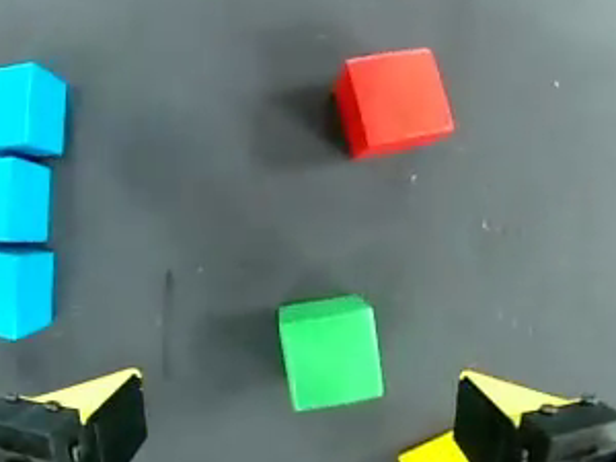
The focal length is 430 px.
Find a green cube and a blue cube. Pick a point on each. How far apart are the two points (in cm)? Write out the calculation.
Green cube: at (327, 335), depth ~ 13.0 cm
Blue cube: at (17, 103), depth ~ 12.4 cm
Offset in the image plane ~ 13.2 cm
Depth offset = 13.0 - 12.4 = 0.6 cm
Distance = sqrt(offset in the image plane**2 + depth offset**2) = sqrt(13.2**2 + 0.6**2) = 13.2 cm
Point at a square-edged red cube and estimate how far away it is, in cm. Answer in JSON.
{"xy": [391, 97], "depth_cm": 13.1}
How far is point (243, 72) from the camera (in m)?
0.159
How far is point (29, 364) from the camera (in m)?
0.152
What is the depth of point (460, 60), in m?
0.163
